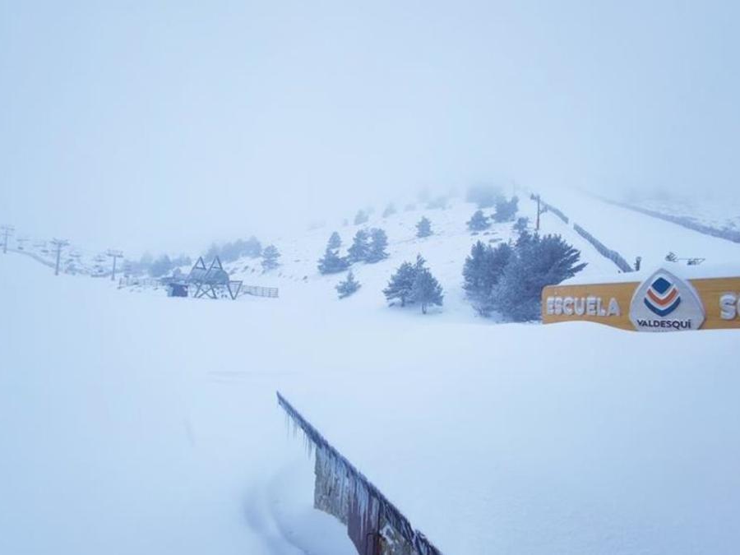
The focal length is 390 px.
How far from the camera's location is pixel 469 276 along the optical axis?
94.8 ft

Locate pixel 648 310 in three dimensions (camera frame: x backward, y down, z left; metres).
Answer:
(-6.36, 0.51, -4.28)

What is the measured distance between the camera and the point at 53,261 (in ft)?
210

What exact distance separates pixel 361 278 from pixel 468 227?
17.3 metres

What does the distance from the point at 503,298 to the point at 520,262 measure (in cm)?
219

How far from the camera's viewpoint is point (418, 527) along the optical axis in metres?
2.69

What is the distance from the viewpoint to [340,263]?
45.9 meters

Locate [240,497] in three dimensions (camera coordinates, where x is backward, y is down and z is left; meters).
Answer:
(-6.89, 3.95, 2.35)

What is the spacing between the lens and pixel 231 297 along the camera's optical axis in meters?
32.3

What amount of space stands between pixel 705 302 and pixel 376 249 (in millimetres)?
40409

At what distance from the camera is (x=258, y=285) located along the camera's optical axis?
49.3 metres

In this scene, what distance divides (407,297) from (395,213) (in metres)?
51.0

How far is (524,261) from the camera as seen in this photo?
22.3 meters

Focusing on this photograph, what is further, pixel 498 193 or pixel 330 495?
pixel 498 193

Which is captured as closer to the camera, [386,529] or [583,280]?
[386,529]

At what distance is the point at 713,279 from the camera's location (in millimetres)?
5693

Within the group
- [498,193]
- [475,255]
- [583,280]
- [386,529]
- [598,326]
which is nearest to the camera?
[386,529]

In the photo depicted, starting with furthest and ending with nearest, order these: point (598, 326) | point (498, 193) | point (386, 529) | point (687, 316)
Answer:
point (498, 193)
point (687, 316)
point (598, 326)
point (386, 529)

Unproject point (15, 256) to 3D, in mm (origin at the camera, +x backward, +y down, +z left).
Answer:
(-38723, -2267, 37465)

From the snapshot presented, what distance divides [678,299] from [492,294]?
60.8ft

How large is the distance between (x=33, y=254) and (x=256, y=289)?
56270 mm

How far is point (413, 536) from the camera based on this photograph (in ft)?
8.97

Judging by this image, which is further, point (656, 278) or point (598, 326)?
point (656, 278)
